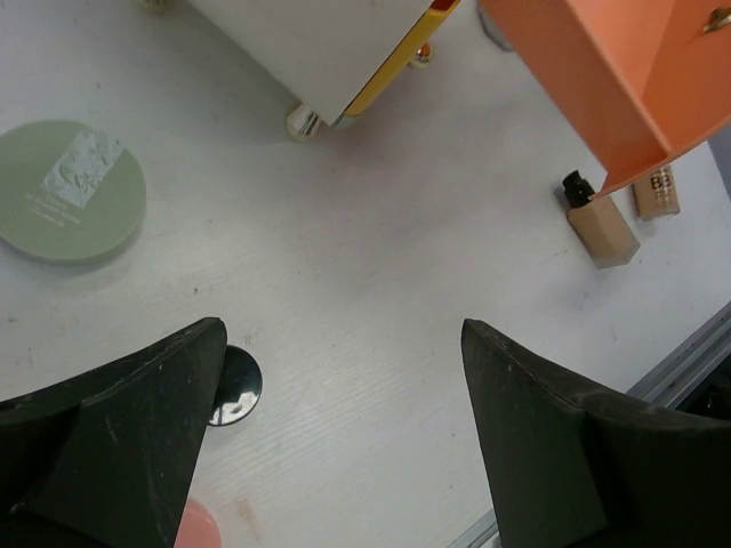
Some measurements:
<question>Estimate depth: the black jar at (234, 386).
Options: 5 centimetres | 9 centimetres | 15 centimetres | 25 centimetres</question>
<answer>25 centimetres</answer>
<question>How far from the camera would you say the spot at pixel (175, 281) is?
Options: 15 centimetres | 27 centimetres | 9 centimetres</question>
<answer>27 centimetres</answer>
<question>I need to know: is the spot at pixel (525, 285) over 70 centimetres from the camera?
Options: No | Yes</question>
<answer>No</answer>
